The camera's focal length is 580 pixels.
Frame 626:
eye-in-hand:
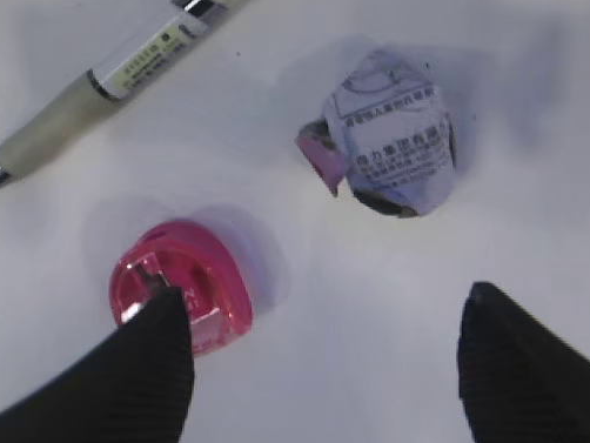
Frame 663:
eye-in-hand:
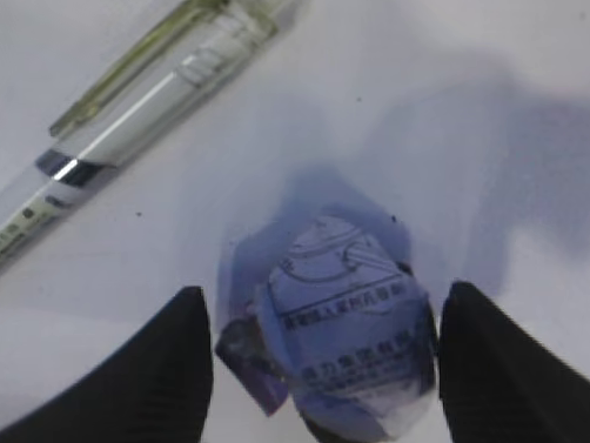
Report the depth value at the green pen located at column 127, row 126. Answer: 4.4 inches
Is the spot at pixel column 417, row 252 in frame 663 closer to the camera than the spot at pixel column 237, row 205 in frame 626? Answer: yes
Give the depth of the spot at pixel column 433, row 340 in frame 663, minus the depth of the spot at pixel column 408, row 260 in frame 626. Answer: -2.6 inches
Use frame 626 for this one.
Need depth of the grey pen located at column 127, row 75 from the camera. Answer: 6.4 inches
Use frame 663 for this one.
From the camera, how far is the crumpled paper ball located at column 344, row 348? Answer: 4.4 inches
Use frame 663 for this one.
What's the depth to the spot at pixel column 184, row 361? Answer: 3.8 inches
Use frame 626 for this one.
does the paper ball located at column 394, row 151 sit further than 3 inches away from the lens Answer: yes
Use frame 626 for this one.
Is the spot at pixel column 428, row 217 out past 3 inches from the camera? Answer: yes
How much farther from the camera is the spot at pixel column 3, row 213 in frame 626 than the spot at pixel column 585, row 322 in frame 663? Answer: 2.3 inches
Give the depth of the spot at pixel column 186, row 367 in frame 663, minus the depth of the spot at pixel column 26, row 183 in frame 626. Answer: -3.5 inches
